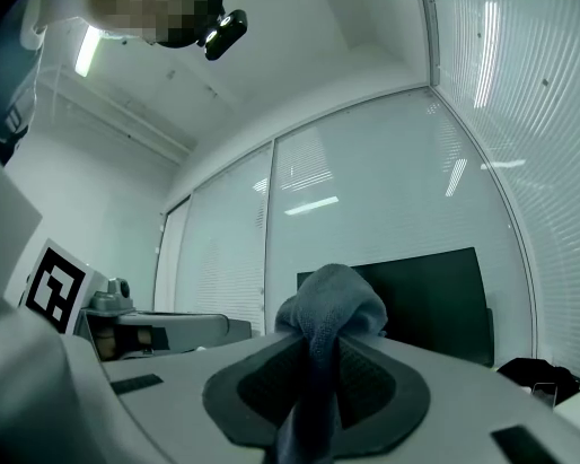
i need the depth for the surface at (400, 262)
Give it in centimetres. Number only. 45.8
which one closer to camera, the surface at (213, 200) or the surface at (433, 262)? surface at (433, 262)
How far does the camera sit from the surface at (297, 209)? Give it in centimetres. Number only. 101.9
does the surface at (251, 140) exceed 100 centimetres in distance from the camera yes
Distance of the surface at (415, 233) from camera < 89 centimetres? yes
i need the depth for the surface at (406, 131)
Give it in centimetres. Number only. 77.2
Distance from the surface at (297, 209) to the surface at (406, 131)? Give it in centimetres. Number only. 80.8
